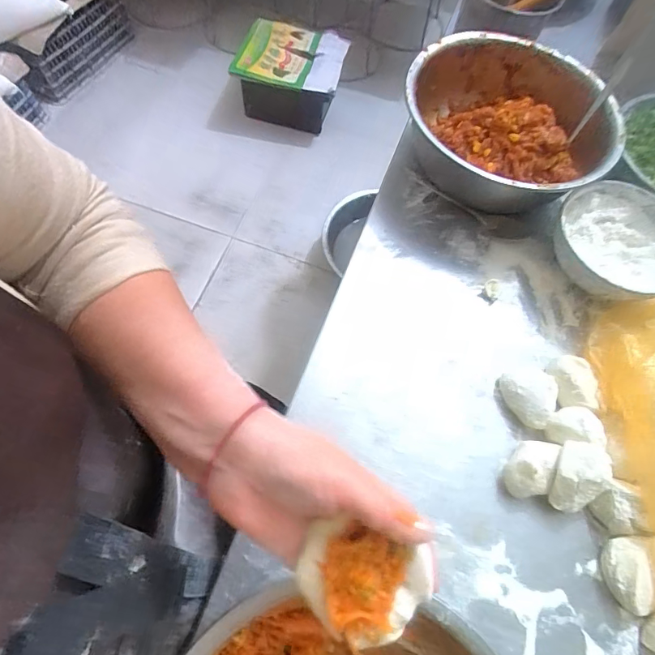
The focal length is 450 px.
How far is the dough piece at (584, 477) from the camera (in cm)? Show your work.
Edge pixels: (591, 443), (571, 513)
Physical size ≈ 6.5 cm
Size in pixels = sqrt((591 - 571)^2 + (513 - 443)^2) = 73 px
Distance from the camera = focal length * physical size / size in pixels = 450 * 6.5 / 73 = 40.1 cm
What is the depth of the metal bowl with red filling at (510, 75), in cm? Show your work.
Edge pixels: (409, 122), (624, 123)
Physical size ≈ 26.1 cm
Size in pixels = sqrt((624 - 409)^2 + (123 - 122)^2) = 215 px
Distance from the camera = focal length * physical size / size in pixels = 450 * 26.1 / 215 = 54.6 cm
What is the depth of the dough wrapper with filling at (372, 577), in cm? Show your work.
Edge pixels: (297, 584), (434, 584)
Physical size ≈ 7.9 cm
Size in pixels = 434 - 297 = 137 px
Distance from the camera = focal length * physical size / size in pixels = 450 * 7.9 / 137 = 25.9 cm
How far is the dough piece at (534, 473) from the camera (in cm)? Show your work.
Edge pixels: (502, 470), (555, 469)
Physical size ≈ 4.9 cm
Size in pixels = sqrt((555 - 502)^2 + (470 - 469)^2) = 53 px
Distance from the camera = focal length * physical size / size in pixels = 450 * 4.9 / 53 = 41.6 cm
